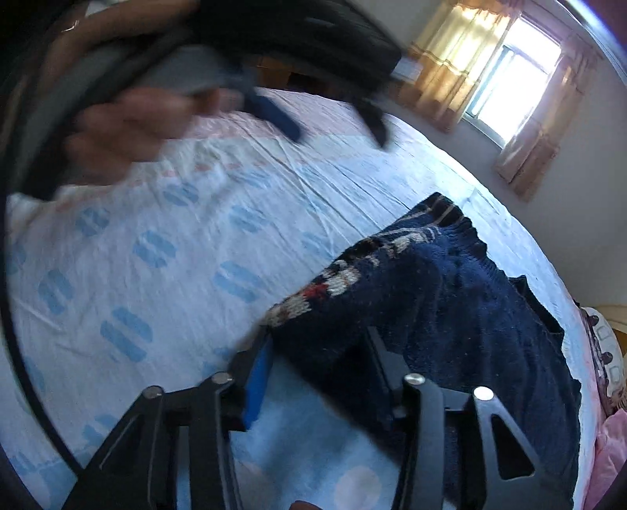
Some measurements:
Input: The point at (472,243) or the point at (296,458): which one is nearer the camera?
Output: point at (296,458)
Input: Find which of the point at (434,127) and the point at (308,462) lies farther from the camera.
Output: point at (434,127)
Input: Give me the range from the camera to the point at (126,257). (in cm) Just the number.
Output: 10.9
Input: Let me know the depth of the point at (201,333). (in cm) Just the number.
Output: 10.5
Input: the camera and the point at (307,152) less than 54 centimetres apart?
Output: Yes
